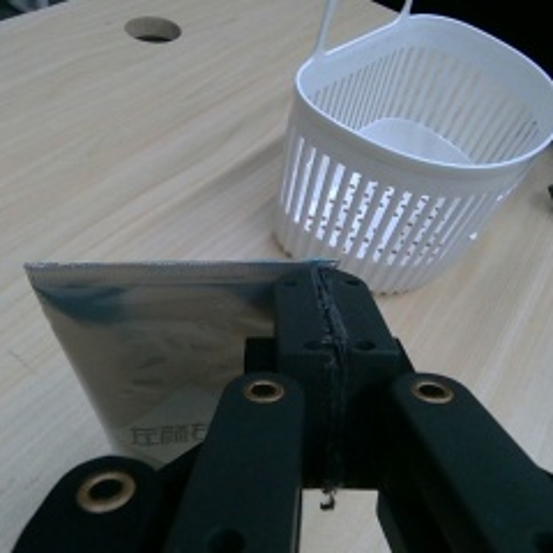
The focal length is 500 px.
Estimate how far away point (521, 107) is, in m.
0.293
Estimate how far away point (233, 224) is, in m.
0.309
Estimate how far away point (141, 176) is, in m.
0.323
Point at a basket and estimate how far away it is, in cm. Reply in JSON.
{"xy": [425, 116], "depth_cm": 34.8}
